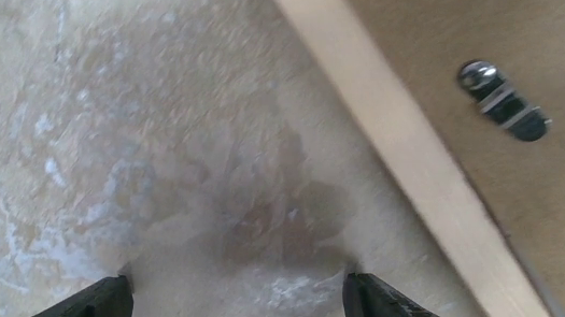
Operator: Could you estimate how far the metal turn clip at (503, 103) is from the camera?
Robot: 12.5 centimetres.
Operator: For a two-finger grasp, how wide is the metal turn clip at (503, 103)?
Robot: 1.0 centimetres.
